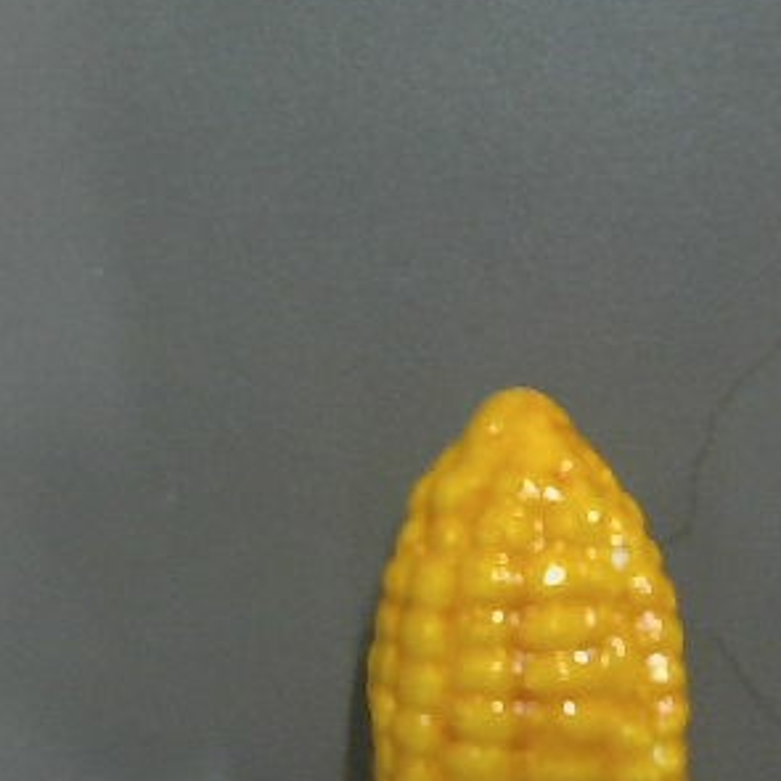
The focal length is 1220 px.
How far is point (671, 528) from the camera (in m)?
0.170
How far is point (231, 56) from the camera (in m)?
0.169
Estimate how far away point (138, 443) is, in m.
0.170
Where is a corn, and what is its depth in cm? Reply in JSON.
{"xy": [530, 710], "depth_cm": 13.2}
